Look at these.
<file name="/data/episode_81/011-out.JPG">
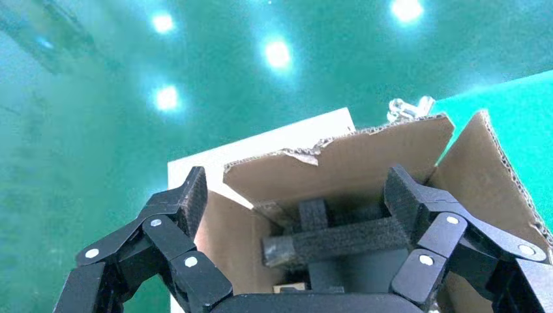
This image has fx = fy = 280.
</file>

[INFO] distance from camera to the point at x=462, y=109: 44.0 cm
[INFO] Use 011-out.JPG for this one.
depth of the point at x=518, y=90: 42.3 cm
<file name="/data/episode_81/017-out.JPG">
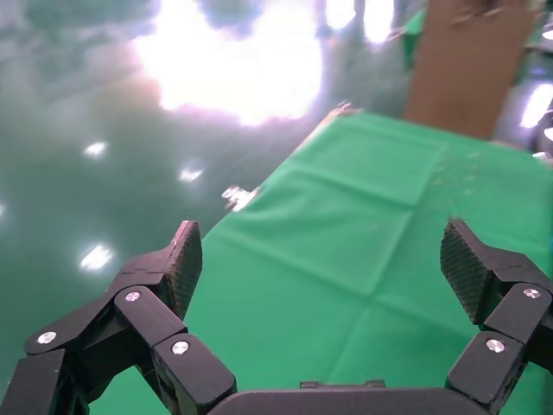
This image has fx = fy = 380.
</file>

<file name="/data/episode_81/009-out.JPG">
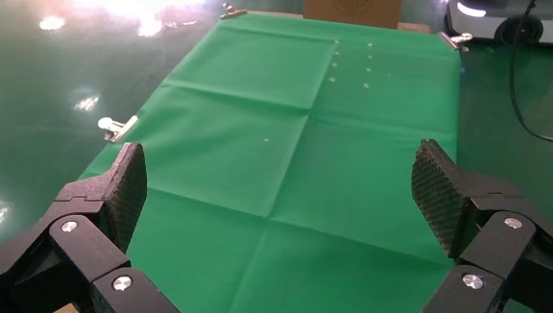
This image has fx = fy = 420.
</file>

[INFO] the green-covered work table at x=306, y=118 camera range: 77.7 cm
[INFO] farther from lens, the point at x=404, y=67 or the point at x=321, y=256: The point at x=404, y=67
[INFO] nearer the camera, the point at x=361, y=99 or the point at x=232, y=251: The point at x=232, y=251
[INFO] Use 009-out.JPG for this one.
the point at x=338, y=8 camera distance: 162.8 cm
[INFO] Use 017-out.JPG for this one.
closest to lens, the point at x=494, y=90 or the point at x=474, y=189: The point at x=474, y=189
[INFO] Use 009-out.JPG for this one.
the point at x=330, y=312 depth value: 53.4 cm
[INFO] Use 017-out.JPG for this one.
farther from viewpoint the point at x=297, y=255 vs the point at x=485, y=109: The point at x=485, y=109
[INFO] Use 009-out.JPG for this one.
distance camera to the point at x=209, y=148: 71.3 cm
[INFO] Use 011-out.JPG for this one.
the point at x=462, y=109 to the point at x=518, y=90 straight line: 7.9 cm
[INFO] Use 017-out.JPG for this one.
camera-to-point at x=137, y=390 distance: 49.6 cm
